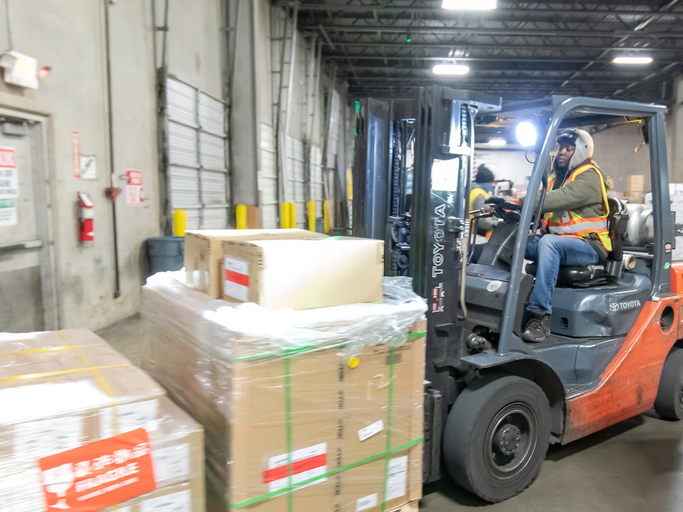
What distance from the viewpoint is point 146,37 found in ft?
27.9

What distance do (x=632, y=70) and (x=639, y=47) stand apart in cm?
534

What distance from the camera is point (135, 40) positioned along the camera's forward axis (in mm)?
8174

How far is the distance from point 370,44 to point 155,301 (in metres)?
19.5

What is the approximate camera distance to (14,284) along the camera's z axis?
18.8 feet

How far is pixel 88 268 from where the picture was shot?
6986 mm

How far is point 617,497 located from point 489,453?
35.8 inches

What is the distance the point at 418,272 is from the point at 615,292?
5.57 feet

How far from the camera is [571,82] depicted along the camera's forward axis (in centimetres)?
2681

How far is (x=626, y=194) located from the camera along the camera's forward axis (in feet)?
55.9

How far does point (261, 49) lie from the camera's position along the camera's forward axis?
13209mm

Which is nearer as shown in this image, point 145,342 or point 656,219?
point 145,342

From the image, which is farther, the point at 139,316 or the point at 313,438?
the point at 139,316

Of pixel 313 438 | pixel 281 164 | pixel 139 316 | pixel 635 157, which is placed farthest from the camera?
pixel 635 157

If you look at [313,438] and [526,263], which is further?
[526,263]

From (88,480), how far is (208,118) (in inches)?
373

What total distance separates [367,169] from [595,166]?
1.54 metres

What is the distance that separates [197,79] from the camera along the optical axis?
10.3 meters

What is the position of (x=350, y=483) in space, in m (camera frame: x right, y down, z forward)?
(0.04, 1.05, 2.72)

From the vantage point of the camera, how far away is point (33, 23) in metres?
5.90

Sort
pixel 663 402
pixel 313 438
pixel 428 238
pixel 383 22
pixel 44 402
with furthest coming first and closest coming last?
1. pixel 383 22
2. pixel 663 402
3. pixel 428 238
4. pixel 313 438
5. pixel 44 402

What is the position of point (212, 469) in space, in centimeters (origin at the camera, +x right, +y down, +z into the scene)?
(-55, 91, 252)

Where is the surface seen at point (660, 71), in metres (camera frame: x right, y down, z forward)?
(12.77, -7.33, 23.91)
